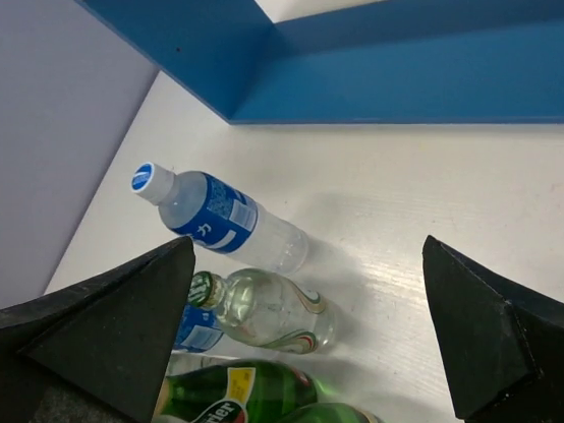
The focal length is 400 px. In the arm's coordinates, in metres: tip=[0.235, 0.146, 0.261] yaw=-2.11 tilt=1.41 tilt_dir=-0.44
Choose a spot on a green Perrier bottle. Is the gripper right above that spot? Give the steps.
Green Perrier bottle: at (232, 400)
Spot straight below the gripper: (475, 343)
Gap right in the picture ≈ -0.158 m
Gap up in the picture ≈ -0.044 m
Picture right, in the arm's axes = (cos(yaw), sin(yaw)) = (cos(-2.11), sin(-2.11)) = (-0.513, -0.858)
Picture up, in the arm's axes = (-sin(yaw), cos(yaw)) = (0.858, -0.513)
Move = gap right * picture right + gap up * picture up = -0.158 * (-0.513, -0.858) + (-0.044) * (0.858, -0.513) = (0.043, 0.158) m
Goal = tip + move = (0.235, 0.146) + (0.043, 0.158) = (0.278, 0.304) m
Length of the move = sqrt(0.043^2 + 0.158^2) = 0.164 m
Lined up (within 0.02 m)? 0.164 >= 0.02, so no
